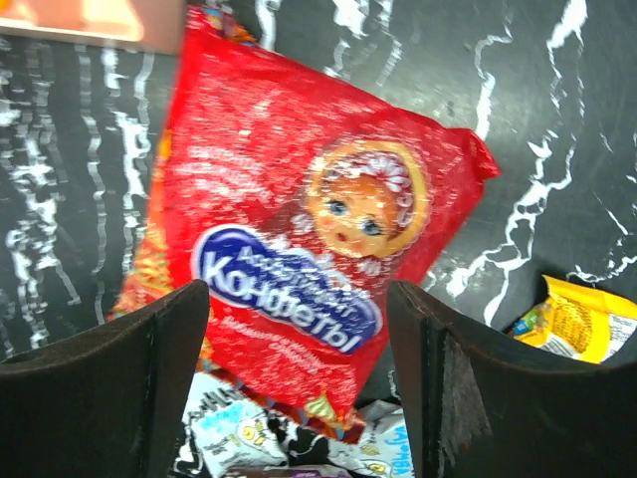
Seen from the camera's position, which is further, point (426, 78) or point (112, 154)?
point (112, 154)

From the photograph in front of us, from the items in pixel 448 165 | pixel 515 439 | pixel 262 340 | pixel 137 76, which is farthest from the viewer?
pixel 137 76

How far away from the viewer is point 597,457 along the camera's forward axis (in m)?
0.05

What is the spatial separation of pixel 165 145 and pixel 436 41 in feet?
0.59

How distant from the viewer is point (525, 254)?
0.25 metres

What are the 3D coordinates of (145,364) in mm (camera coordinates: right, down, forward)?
(-41, 29, 92)

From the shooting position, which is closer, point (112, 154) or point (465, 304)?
point (465, 304)

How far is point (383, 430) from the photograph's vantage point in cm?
28.7

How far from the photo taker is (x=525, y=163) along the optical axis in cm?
23.5

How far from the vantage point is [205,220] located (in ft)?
0.80

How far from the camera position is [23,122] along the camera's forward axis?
326 millimetres

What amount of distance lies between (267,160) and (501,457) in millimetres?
190

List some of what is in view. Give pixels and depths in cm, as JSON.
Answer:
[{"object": "red chip bag", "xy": [309, 249], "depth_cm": 23.0}]

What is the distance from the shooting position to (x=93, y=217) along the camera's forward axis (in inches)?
13.02

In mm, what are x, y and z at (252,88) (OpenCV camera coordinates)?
(-39, -89, 225)

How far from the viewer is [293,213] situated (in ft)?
0.74

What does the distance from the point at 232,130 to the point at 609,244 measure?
235mm

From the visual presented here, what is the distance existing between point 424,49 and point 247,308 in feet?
0.64
